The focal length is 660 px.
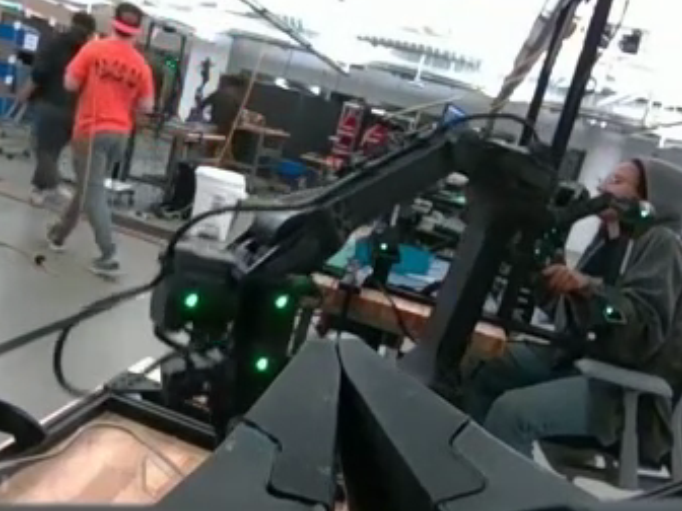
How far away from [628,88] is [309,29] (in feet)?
8.184

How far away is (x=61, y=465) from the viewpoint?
0.645m

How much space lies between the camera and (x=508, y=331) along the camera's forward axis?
1.964 meters

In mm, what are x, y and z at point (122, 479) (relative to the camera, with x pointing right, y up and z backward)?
(-225, -232, -657)

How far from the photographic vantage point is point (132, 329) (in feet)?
11.433

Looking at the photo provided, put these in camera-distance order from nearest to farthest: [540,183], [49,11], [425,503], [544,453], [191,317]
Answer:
[425,503] → [191,317] → [540,183] → [544,453] → [49,11]

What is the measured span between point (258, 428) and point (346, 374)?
0.022m

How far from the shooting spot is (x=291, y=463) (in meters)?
0.065

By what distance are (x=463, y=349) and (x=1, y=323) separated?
9.711 feet

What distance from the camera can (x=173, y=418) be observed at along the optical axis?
0.783 m

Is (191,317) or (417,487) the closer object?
(417,487)

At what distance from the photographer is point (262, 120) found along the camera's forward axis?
5433 mm

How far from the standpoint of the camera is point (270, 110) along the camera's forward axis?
5461 millimetres

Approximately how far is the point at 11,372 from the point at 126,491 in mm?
2327

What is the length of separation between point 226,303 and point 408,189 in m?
0.209

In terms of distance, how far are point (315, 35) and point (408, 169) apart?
5075mm

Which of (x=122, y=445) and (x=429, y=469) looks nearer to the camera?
(x=429, y=469)

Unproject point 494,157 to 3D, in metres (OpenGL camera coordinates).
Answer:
(0.149, 0.097, -0.666)

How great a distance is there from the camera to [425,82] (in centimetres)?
543.9

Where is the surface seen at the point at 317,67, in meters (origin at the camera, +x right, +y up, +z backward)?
(-0.208, 1.584, -5.557)

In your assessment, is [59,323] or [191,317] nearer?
[191,317]

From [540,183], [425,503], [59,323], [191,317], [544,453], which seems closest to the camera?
[425,503]

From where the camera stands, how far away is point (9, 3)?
16.431 ft
